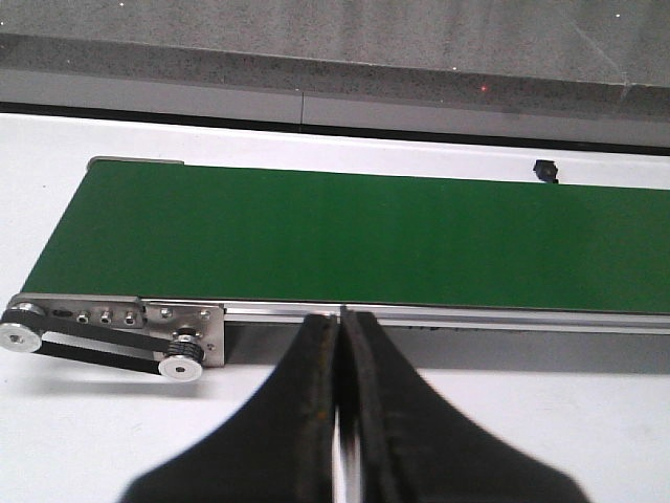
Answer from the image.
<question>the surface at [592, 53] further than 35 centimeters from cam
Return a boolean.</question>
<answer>true</answer>
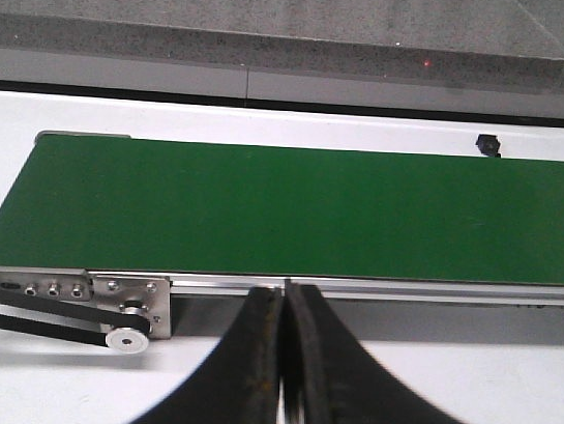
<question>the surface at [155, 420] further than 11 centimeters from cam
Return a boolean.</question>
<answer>false</answer>
